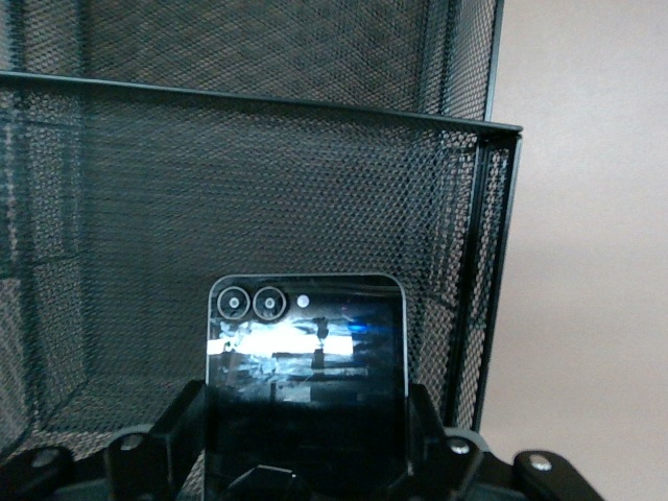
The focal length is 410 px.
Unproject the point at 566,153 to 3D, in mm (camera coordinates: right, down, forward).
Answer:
(183, -78, 320)

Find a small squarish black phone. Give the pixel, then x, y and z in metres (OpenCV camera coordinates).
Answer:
[308, 364], at (-0.010, 0.041, 0.147)

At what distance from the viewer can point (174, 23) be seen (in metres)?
0.276

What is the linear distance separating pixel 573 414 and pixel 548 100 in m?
0.272

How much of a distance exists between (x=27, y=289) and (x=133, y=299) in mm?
69

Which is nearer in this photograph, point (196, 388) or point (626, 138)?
point (196, 388)

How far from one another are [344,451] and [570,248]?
279 mm

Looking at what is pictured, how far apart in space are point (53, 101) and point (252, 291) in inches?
4.45

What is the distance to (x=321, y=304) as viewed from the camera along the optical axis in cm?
14.9

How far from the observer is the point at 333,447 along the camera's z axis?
0.143 metres

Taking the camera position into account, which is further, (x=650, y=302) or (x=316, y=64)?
(x=650, y=302)

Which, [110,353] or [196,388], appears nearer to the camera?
[196,388]

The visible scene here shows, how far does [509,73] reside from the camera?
0.305 m

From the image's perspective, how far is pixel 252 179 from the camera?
11.59 inches

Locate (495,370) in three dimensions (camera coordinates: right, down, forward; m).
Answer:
(0.136, 0.101, 0.344)

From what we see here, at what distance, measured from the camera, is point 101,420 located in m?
0.275

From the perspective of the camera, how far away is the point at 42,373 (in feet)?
0.836

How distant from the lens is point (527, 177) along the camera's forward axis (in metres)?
0.320
